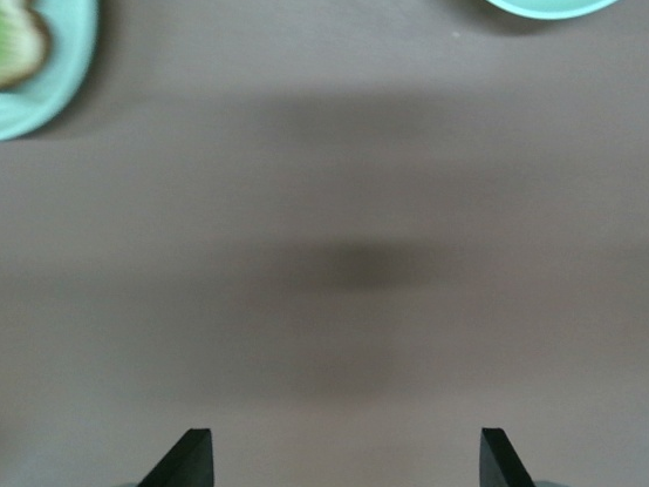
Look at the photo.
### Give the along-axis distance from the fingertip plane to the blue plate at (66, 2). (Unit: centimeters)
I'd say 11.6 centimeters.

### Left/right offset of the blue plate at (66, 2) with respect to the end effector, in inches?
Around 6.7 inches left.

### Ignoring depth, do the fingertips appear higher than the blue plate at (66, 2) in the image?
No.

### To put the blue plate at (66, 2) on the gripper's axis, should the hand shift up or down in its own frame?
The gripper should go up.

